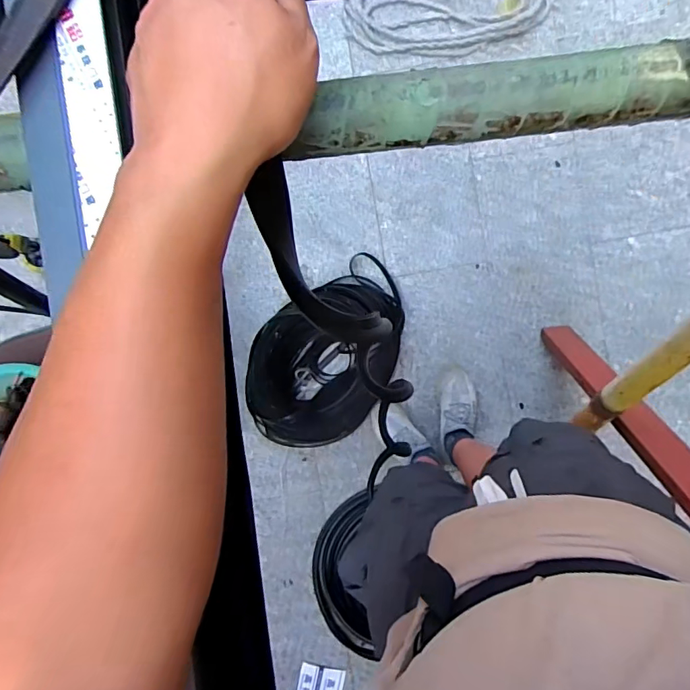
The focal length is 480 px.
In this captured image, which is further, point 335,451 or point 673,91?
point 335,451

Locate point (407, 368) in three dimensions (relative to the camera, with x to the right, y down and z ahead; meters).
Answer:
(0.179, 0.067, 1.392)

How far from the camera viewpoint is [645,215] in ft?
4.514

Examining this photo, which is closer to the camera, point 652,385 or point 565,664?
point 565,664

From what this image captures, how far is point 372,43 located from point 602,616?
4.973ft

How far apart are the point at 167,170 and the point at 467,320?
126.3 cm

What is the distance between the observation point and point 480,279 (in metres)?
1.392

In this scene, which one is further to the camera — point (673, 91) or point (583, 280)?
point (583, 280)

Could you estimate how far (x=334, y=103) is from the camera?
1.074ft

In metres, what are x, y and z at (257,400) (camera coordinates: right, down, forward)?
(-0.242, 0.154, 1.341)

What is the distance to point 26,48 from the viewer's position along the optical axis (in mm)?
246

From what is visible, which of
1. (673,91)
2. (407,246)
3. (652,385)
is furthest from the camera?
(407,246)

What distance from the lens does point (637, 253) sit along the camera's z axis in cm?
137.5

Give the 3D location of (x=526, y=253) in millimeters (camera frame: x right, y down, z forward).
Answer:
(520, -263, 1385)

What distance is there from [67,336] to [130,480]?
0.225 feet

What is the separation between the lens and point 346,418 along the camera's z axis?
1.374 meters

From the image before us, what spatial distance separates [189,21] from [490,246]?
1.275 m

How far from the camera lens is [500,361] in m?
1.406

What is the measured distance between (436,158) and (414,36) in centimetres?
35.6

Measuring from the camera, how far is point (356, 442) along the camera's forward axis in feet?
4.629

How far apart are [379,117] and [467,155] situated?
118.4 centimetres

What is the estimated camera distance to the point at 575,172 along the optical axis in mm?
1378

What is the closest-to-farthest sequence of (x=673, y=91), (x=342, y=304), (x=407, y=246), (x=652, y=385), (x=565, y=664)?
(x=565, y=664)
(x=673, y=91)
(x=652, y=385)
(x=342, y=304)
(x=407, y=246)
